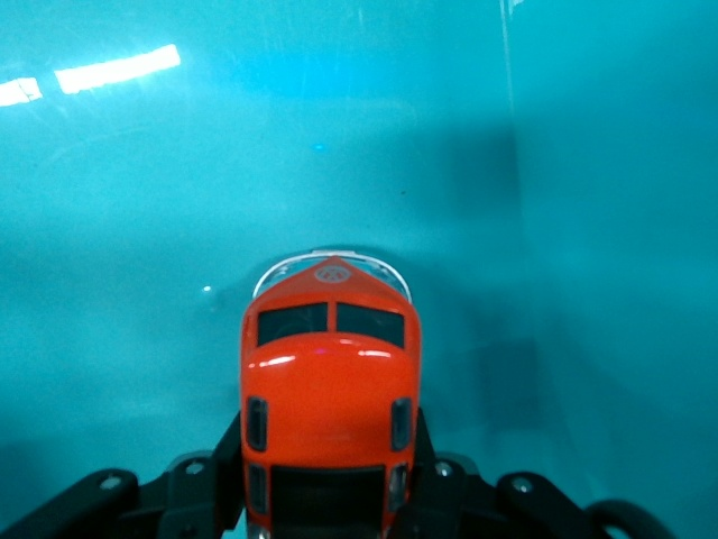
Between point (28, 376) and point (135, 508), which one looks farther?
point (28, 376)

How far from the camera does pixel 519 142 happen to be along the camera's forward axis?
0.485 ft

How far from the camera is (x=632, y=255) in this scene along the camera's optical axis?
0.110m

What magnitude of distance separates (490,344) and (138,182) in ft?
0.471

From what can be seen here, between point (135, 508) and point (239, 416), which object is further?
point (239, 416)

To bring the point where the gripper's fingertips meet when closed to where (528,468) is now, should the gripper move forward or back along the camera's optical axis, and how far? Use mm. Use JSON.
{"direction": "forward", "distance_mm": 27}

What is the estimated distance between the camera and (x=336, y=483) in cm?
10.8

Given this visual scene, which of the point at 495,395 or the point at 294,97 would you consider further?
the point at 495,395

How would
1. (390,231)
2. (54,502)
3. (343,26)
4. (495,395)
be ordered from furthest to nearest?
1. (495,395)
2. (390,231)
3. (343,26)
4. (54,502)

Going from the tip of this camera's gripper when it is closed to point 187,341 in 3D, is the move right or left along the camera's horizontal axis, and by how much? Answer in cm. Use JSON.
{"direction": "left", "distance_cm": 5.6}

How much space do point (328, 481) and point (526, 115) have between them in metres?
0.125

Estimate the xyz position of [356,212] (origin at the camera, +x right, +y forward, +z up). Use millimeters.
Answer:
(-2, 155, 21)

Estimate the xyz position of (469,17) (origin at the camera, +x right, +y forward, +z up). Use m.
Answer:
(0.034, 0.138, 0.081)

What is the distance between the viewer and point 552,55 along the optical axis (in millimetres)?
125

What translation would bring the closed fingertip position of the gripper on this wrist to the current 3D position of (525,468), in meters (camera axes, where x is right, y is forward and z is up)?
(0.083, 0.027, -0.028)

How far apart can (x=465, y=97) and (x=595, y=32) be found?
4.4cm

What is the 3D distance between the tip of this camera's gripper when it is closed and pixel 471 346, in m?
0.063

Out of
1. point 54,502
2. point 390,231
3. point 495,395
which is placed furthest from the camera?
point 495,395

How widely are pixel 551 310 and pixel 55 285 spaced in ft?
0.587

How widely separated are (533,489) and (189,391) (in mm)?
130

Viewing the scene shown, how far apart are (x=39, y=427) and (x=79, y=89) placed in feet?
0.437

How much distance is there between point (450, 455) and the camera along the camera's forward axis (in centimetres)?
13.9

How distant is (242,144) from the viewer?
0.146 meters

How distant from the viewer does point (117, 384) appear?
6.69 inches

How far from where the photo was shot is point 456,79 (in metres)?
0.143

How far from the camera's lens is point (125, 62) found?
0.446 feet

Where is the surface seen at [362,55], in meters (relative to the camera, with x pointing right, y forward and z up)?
(0.000, 0.139, 0.069)
